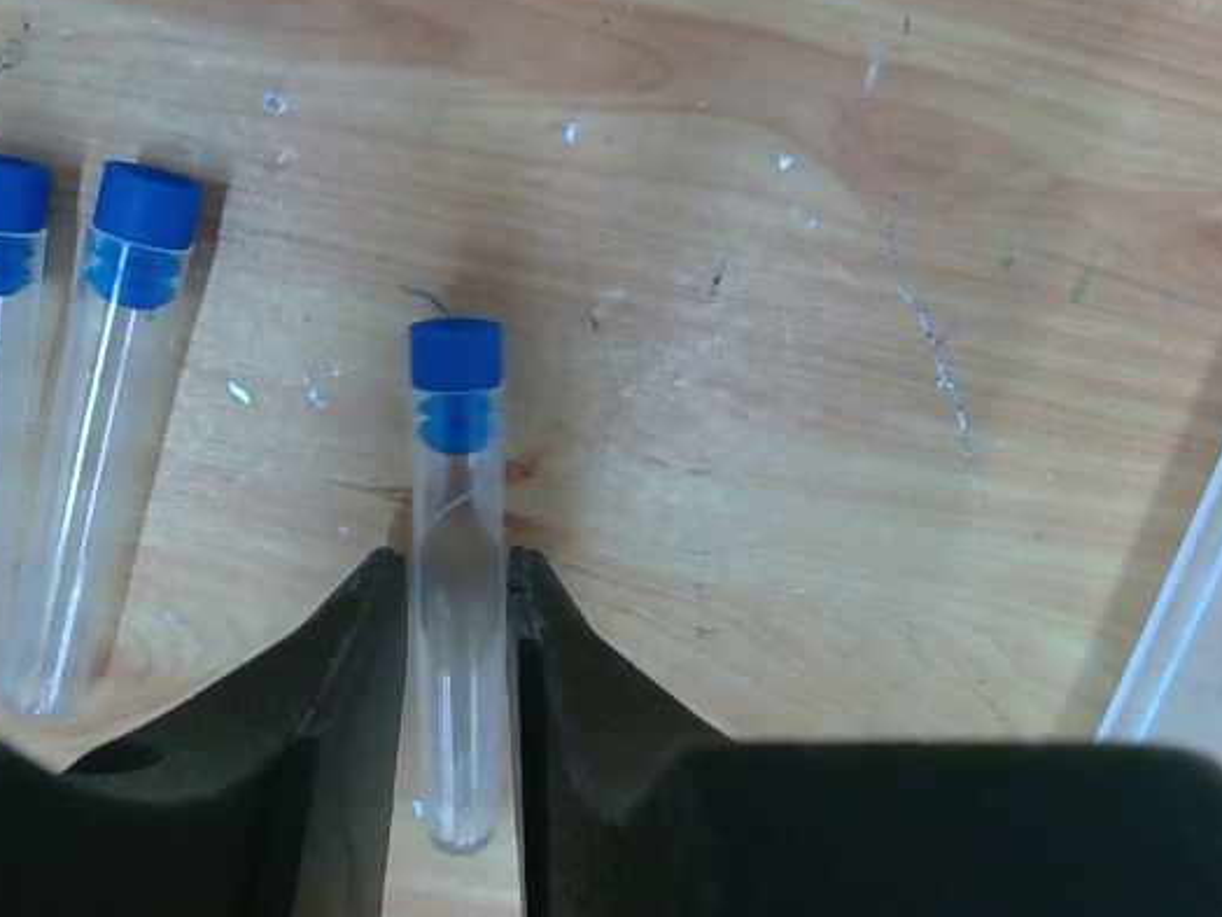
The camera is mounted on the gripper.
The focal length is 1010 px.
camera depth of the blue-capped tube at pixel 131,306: 5.4 in.
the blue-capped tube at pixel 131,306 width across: 0.6 in.
